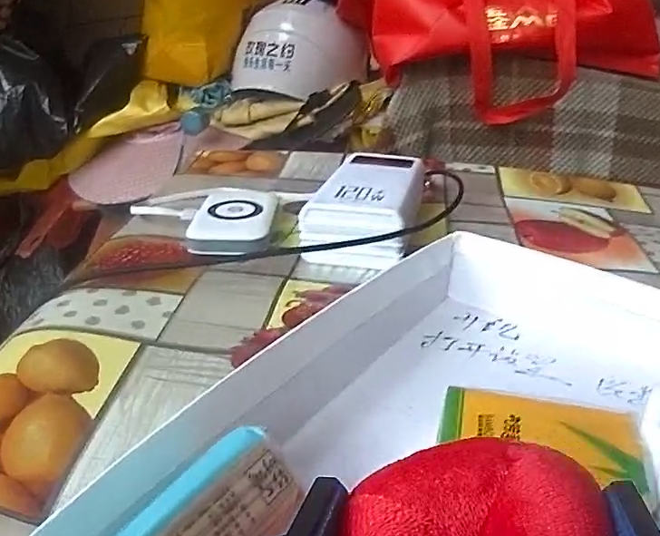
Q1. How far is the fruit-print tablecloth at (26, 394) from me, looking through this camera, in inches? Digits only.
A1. 9.4

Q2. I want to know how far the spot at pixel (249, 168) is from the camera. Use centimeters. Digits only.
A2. 56.2

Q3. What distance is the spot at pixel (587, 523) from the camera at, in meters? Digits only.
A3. 0.087

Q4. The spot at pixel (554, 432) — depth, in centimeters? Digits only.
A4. 17.2

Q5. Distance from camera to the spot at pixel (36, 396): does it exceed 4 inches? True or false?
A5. true

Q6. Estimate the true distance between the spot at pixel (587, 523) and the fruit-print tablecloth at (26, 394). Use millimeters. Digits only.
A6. 250

